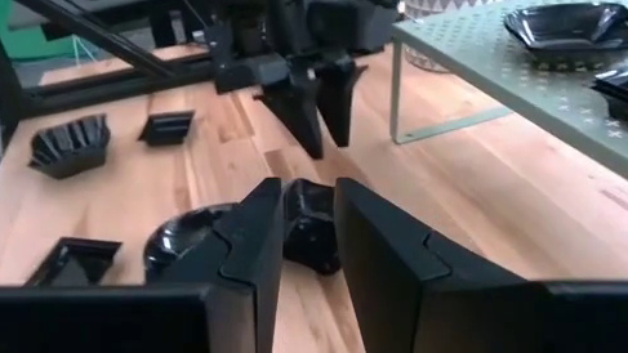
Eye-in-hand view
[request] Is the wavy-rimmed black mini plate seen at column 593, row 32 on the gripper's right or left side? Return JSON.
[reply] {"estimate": "right"}
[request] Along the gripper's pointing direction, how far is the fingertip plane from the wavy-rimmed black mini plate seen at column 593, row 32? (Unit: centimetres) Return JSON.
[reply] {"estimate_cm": 20.0}
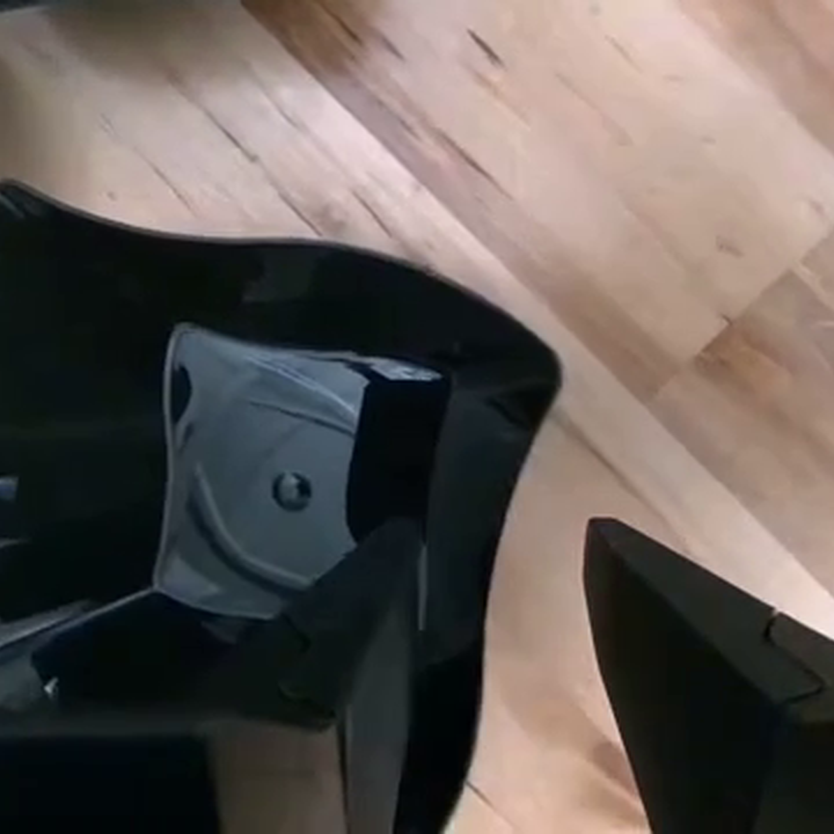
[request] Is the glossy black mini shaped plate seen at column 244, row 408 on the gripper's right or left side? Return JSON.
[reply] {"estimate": "left"}
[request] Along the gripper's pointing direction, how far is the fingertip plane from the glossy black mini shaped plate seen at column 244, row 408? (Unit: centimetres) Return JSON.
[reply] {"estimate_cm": 2.5}
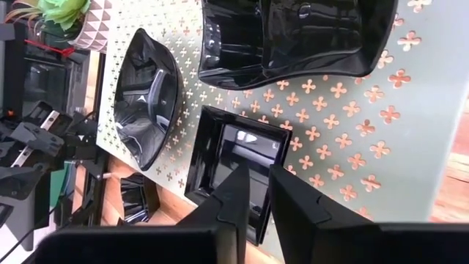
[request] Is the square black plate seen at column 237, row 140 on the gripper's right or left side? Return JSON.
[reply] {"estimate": "left"}
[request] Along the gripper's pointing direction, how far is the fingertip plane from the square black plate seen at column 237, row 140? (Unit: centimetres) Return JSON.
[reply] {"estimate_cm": 3.8}
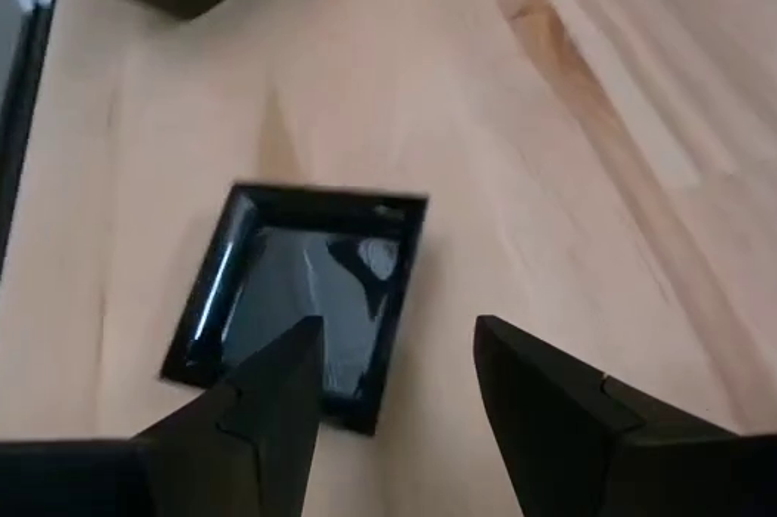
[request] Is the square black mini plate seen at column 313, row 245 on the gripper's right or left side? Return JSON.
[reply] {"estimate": "left"}
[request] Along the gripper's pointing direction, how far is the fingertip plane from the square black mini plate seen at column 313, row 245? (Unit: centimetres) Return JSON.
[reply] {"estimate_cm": 4.0}
